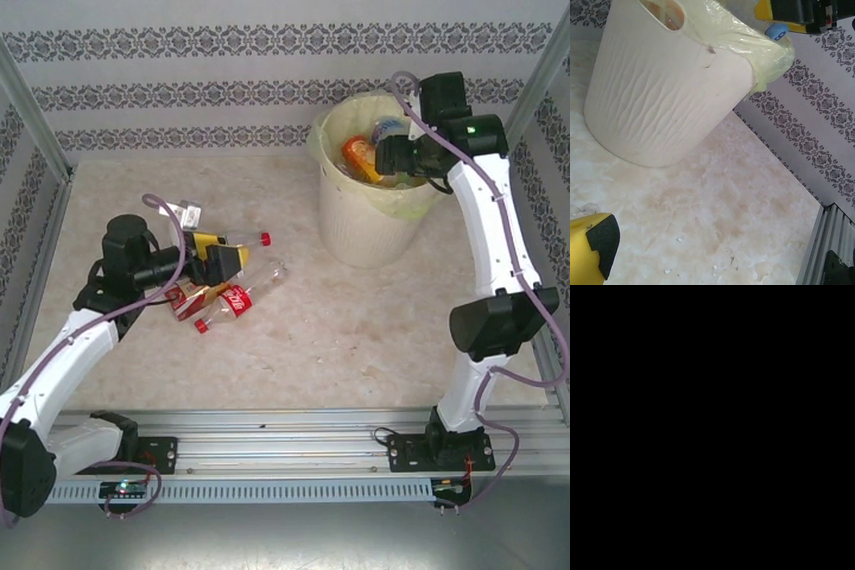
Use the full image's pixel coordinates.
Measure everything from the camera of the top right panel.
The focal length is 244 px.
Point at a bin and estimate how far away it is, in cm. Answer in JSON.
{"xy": [660, 88], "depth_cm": 31.6}
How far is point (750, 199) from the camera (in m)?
0.55
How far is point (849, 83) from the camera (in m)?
0.67
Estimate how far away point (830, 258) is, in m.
0.57
